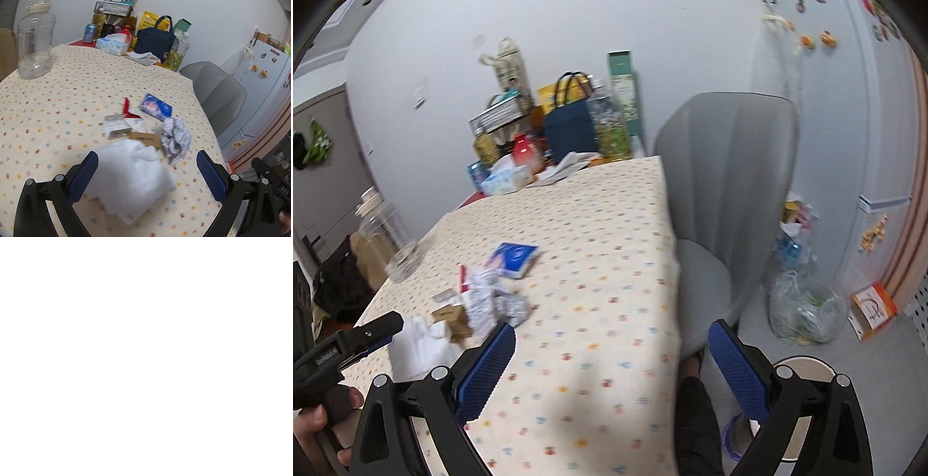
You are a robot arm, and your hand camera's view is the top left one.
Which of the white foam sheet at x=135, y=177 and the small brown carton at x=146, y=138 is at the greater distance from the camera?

The small brown carton

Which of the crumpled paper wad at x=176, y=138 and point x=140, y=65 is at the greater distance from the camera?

Point x=140, y=65

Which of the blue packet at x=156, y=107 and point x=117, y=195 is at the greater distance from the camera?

The blue packet at x=156, y=107

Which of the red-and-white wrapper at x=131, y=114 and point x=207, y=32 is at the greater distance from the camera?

Point x=207, y=32

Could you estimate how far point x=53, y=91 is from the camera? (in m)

0.220 metres

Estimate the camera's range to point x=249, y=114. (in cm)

80.1 centimetres

